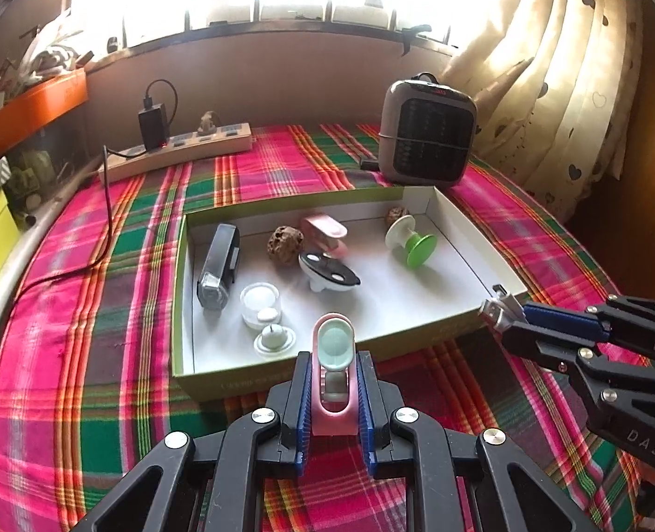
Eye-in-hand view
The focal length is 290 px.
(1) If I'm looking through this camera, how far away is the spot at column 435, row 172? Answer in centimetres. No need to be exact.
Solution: Close to 32 centimetres.
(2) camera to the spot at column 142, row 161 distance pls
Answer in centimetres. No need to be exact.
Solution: I'd say 34 centimetres.
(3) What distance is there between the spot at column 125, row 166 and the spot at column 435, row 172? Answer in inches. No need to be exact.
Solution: I get 17 inches.
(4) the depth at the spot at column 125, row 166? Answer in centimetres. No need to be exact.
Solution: 34 centimetres or so.
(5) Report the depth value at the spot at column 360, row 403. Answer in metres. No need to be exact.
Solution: Around 0.09 metres.
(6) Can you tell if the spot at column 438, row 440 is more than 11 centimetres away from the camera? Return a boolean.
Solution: False
